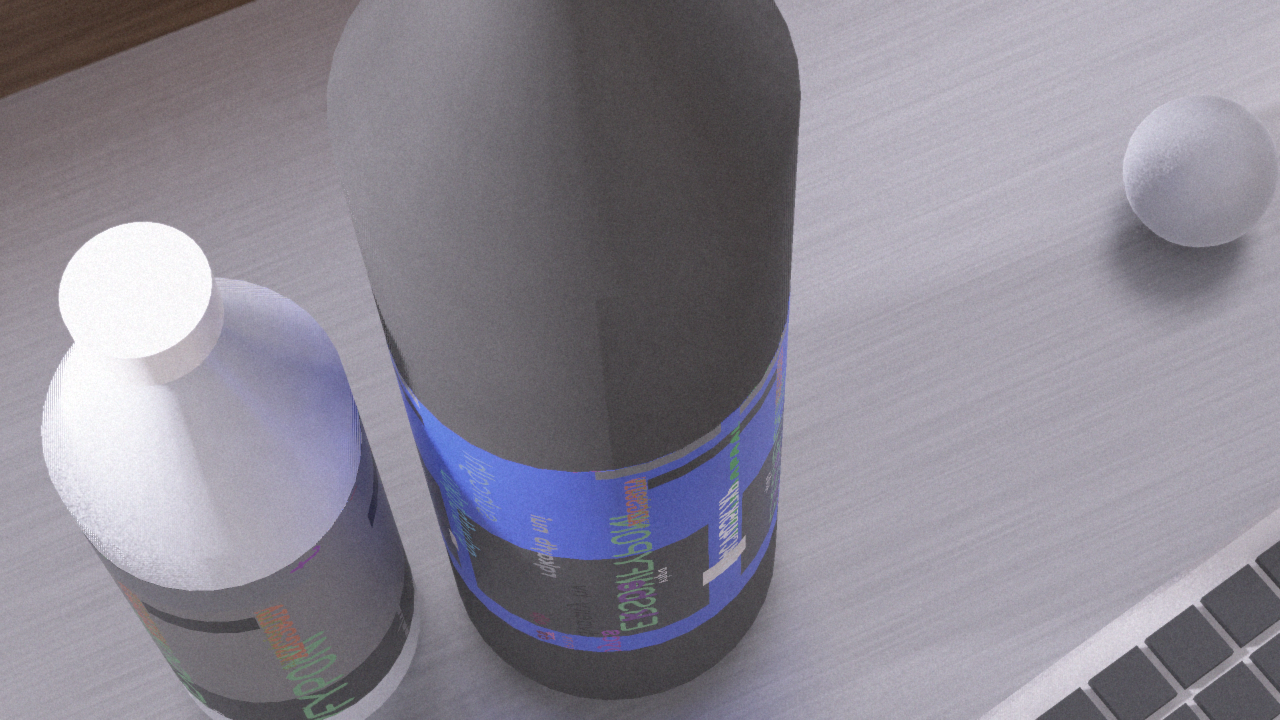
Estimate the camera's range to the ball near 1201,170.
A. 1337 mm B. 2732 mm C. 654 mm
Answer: C. 654 mm
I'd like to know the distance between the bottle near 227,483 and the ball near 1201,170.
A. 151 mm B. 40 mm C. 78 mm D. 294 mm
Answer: D. 294 mm
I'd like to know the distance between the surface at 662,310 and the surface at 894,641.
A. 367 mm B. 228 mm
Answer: B. 228 mm
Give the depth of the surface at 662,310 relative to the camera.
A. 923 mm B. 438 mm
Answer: B. 438 mm
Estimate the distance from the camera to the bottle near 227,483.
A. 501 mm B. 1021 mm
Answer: A. 501 mm
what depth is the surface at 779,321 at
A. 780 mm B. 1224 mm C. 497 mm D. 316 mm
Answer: C. 497 mm
